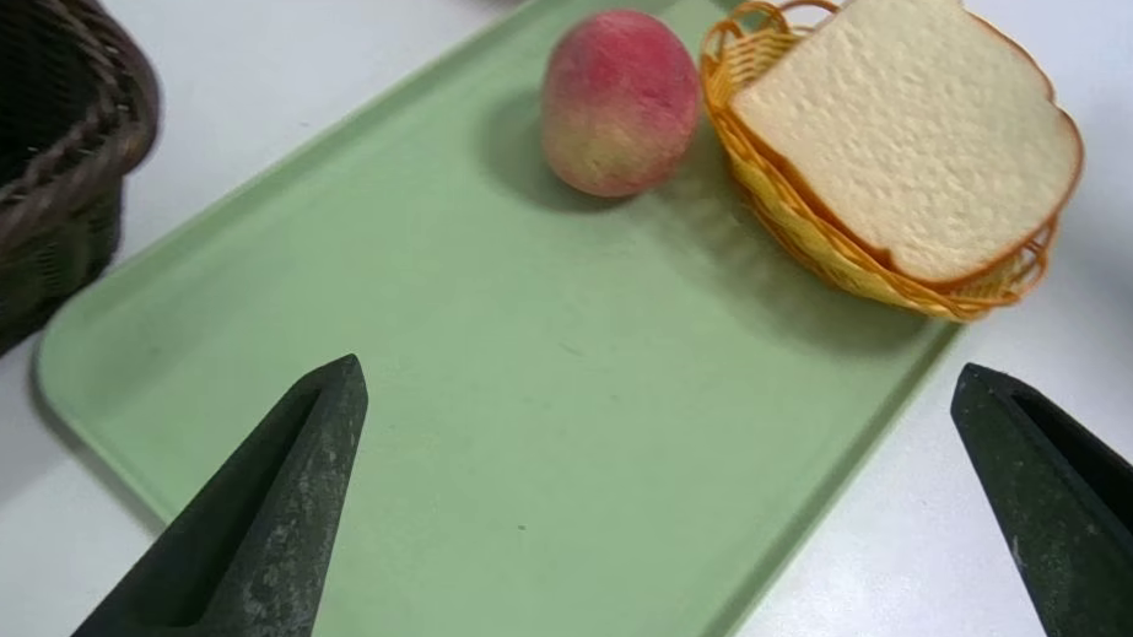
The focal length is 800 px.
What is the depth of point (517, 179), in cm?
36.6
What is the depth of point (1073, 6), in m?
0.498
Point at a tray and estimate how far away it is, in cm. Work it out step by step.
Location: (637, 390)
Endpoints: (328, 131), (769, 581)
Span in the image = sqrt((769 - 328)**2 + (581 - 131)**2) = 630 px
Actual span ~ 27.1 cm
Depth = focal length * actual span / span in the image = 800 * 27.1 / 630 = 34.4 cm
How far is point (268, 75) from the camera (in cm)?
36.5
